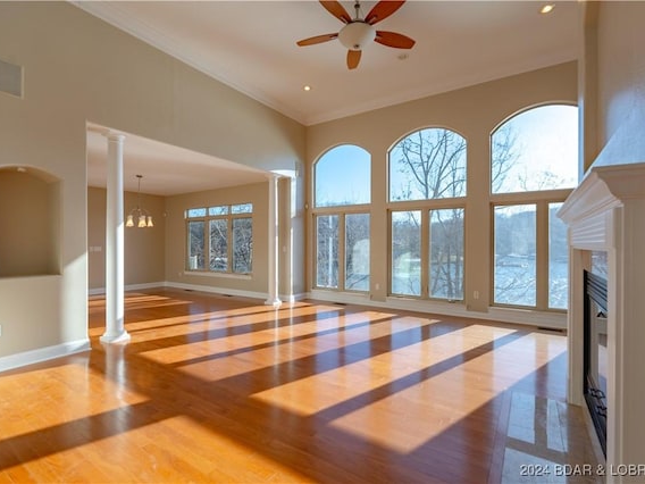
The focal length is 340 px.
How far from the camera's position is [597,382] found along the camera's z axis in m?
2.46

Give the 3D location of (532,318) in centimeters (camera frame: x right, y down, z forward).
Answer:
(343, 126, 558)

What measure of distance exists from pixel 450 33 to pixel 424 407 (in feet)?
15.8

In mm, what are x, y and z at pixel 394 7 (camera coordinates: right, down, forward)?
(705, -2290, 3316)

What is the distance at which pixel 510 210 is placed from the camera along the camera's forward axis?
5.88 metres

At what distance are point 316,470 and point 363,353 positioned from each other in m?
2.18

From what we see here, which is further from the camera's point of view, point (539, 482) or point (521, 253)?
point (521, 253)

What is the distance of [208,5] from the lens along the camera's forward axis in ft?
13.6

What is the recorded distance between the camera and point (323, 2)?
3391 millimetres

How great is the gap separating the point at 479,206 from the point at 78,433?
615 centimetres

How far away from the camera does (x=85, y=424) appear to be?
8.08ft

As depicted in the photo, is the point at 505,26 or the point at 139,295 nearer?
the point at 505,26

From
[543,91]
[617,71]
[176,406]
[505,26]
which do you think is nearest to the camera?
[617,71]

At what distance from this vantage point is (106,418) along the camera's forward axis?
8.36 ft

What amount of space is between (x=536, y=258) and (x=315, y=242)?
4490 mm

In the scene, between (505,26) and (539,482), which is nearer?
(539,482)

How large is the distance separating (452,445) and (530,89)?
572cm

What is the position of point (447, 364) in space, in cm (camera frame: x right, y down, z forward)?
(139, 135, 376)

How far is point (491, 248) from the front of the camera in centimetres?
599

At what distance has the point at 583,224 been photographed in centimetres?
209

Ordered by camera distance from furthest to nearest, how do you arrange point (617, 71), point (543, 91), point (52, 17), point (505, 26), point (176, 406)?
point (543, 91) → point (505, 26) → point (52, 17) → point (176, 406) → point (617, 71)

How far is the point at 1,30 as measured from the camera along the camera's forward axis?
3452 mm

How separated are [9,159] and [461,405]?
4.98 meters
